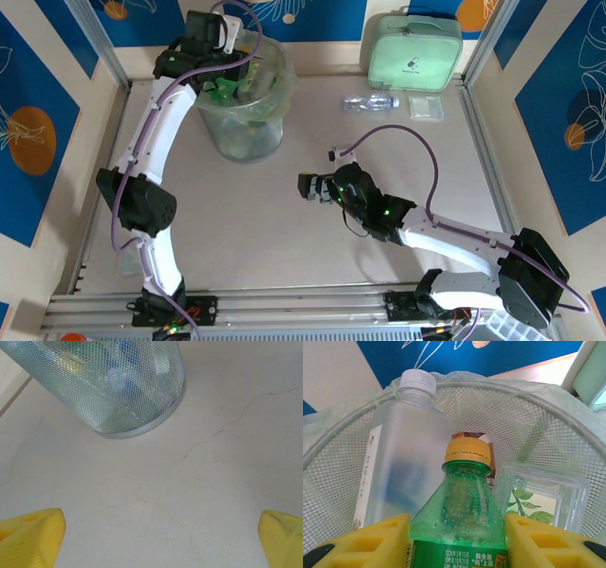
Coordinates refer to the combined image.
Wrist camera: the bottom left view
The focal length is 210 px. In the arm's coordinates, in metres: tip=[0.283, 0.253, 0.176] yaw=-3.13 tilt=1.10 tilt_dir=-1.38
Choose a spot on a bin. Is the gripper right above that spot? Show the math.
Bin: at (105, 374)
Spot straight below the gripper: (208, 559)
Error right in the image ≈ -0.084 m
Error up in the image ≈ 0.188 m
Image right, in the arm's axes = (cos(yaw), sin(yaw)) = (cos(-3.13), sin(-3.13)) = (-1.000, -0.012)
Image up, in the arm's axes = (-sin(yaw), cos(yaw)) = (0.012, -1.000)
Move = error right × image right + error up × image up = -0.084 × (-1.000, -0.012) + 0.188 × (0.012, -1.000) = (0.086, -0.187) m
Target = tip + move = (0.283, 0.253) + (0.086, -0.187) = (0.369, 0.066) m
Distance to move = √(0.086² + (-0.187)²) = 0.206 m
Lined up (within 0.02 m)? 0.206 ≥ 0.02, so no
